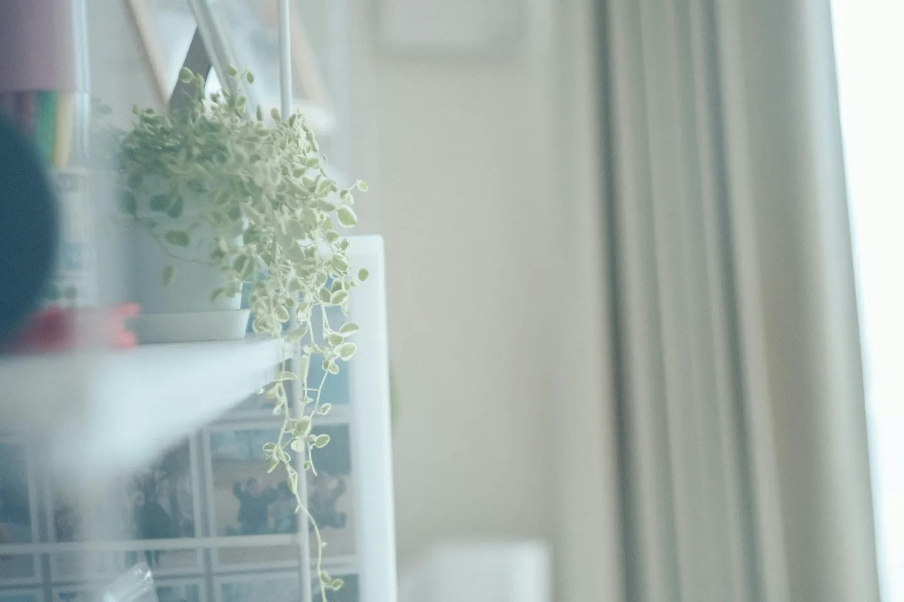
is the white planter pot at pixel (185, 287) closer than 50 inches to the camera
Yes
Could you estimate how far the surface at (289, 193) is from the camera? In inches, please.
40.7
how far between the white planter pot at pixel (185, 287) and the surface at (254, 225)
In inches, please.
3.0
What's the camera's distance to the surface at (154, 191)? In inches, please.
35.6
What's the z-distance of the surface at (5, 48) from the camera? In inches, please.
26.3
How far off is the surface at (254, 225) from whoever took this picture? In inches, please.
38.5
